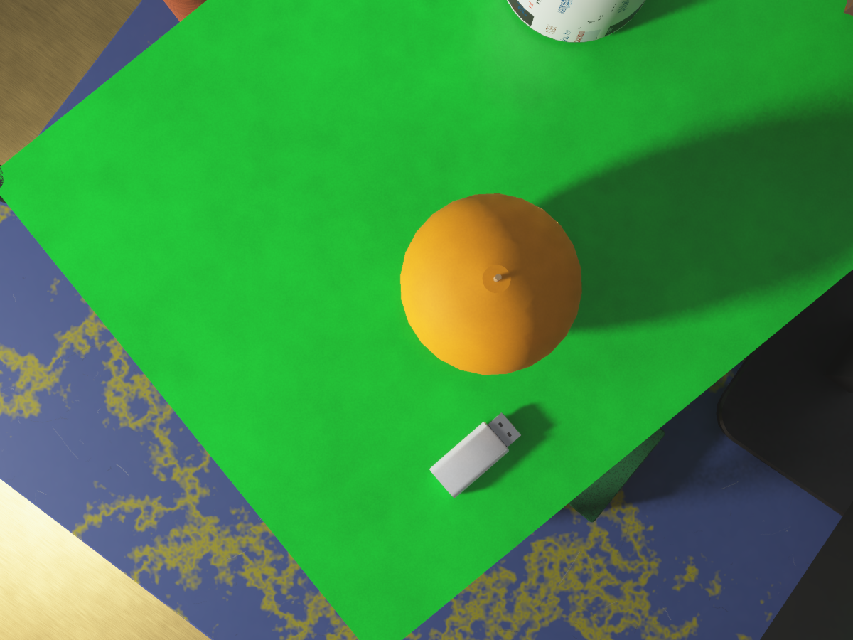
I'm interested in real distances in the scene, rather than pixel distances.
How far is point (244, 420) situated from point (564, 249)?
0.17m

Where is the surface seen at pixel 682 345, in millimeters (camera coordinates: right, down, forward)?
(123, 12, 455)

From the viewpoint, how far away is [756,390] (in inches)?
29.31

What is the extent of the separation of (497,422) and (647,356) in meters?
0.08

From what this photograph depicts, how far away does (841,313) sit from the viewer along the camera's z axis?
0.75 metres

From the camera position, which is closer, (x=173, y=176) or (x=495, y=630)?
(x=173, y=176)

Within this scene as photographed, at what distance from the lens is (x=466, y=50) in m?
0.46

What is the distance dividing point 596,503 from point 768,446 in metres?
0.15

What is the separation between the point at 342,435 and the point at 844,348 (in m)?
0.46

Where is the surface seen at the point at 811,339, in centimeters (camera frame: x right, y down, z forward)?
(30.3, 1.5, 74.5)

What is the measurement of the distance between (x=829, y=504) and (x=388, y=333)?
0.46m

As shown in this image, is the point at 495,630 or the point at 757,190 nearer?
the point at 757,190

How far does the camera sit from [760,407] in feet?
2.44

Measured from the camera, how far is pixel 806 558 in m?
0.75

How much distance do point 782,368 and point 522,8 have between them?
0.43m

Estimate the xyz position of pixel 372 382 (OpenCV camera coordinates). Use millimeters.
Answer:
(-26, 30, 454)

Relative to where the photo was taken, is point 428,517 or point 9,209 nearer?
point 428,517

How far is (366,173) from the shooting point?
45.7 cm

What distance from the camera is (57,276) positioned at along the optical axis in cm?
75.7

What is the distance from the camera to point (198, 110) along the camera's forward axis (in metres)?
0.46

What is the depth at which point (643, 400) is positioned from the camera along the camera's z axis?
17.87 inches
